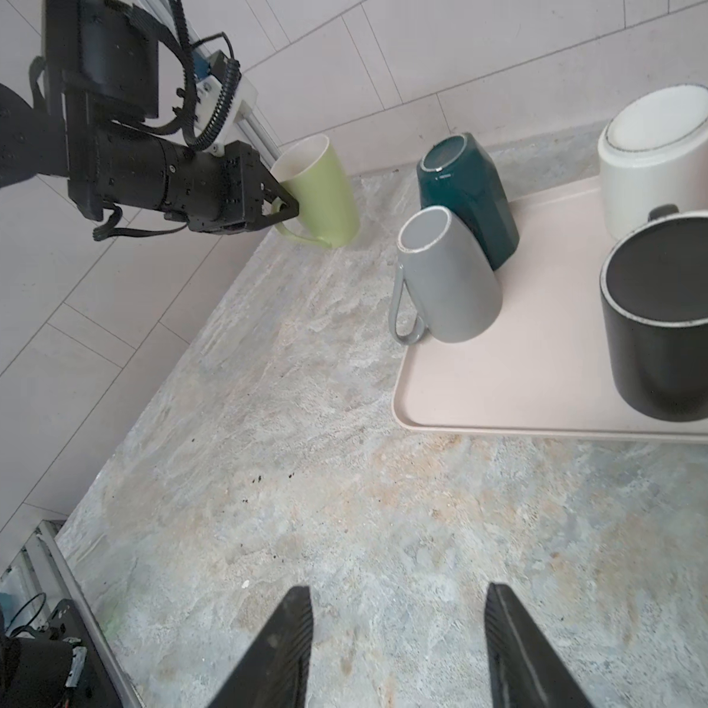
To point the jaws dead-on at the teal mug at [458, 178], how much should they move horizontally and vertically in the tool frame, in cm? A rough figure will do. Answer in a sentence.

I'd say 5 cm to the right and 8 cm up.

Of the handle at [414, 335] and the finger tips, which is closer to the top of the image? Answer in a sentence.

The handle at [414, 335] is nearer the top of the image than the finger tips.

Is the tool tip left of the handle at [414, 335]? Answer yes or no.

yes

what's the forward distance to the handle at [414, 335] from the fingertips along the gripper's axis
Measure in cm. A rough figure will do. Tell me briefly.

34 cm along the approach axis.

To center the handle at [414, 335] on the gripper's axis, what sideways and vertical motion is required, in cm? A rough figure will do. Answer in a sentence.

In the gripper frame, pointing the fingers straight at the handle at [414, 335] calls for a shift of 1 cm to the right and 7 cm down.

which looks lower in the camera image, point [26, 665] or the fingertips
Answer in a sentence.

In the camera image, point [26, 665] appears lower than the fingertips.

